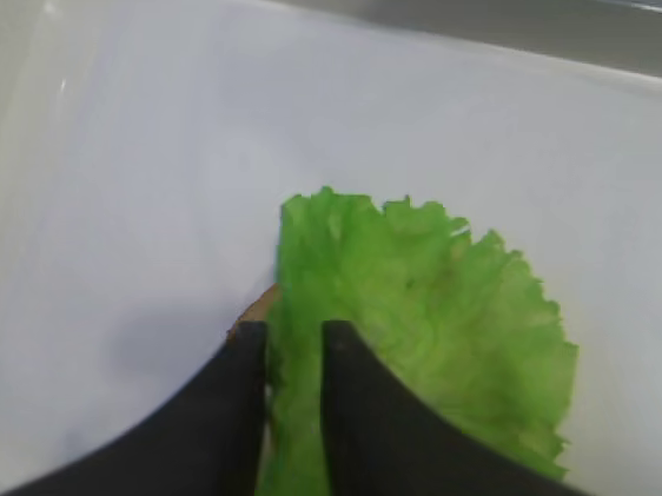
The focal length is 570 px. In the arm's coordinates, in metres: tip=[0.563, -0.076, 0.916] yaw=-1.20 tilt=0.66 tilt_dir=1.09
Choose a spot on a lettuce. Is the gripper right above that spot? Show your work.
Lettuce: at (434, 323)
Where the gripper would land: (397, 344)
Gap right in the picture ~ 0.017 m
Gap up in the picture ~ 0.008 m
Picture right, in the arm's axes = (cos(yaw), sin(yaw)) = (cos(-1.20), sin(-1.20)) = (0.362, -0.932)
Picture up, in the arm's axes = (-sin(yaw), cos(yaw)) = (0.932, 0.362)
Move = gap right * picture right + gap up * picture up = 0.017 * (0.362, -0.932) + 0.008 * (0.932, 0.362) = (0.014, -0.013) m
New position = tip + move = (0.563, -0.076) + (0.014, -0.013) = (0.577, -0.089) m
Length of the move = sqrt(0.014**2 + (-0.013)**2) = 0.019 m
Lined up (within 0.02 m)? 0.019 < 0.02, so yes
